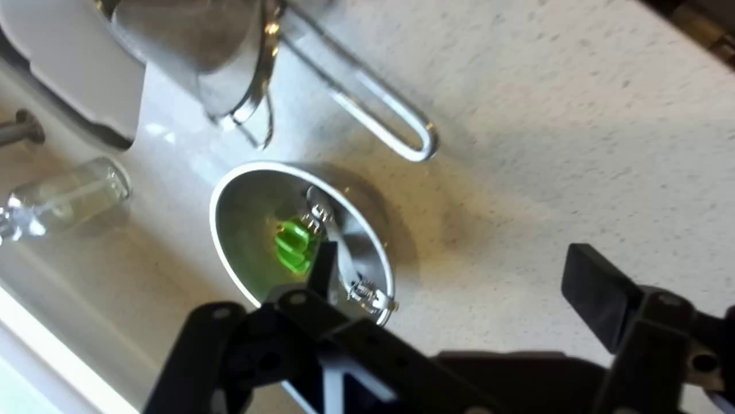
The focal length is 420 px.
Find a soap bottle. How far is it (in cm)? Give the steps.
Position in the image: (69, 195)
Opposite edges: (52, 177), (70, 228)
Span in the image = √((70 − 52)² + (228 − 177)²) = 54 px
True span ≈ 6.7 cm
Depth = focal length × true span / span in the image = 420 × 6.7 / 54 = 52.1 cm
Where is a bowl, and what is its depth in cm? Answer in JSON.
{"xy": [243, 213], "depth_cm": 43.0}
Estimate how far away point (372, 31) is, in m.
0.324
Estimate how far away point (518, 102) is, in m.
0.301
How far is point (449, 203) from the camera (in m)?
0.369
